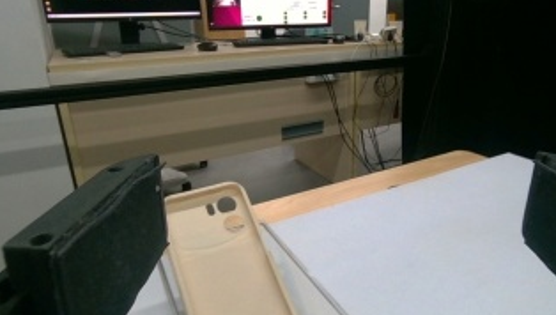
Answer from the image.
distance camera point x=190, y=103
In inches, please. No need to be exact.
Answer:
Roughly 58 in from the viewpoint.
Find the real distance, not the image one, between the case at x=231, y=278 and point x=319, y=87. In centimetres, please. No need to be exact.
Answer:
Somewhere around 145 cm.
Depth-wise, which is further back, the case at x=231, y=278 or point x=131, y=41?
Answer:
I'd go with point x=131, y=41.
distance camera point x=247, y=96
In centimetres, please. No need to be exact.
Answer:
Roughly 156 cm from the viewpoint.
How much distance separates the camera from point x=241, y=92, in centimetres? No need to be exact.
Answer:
155 cm.
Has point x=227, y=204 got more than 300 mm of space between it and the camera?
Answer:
Yep.
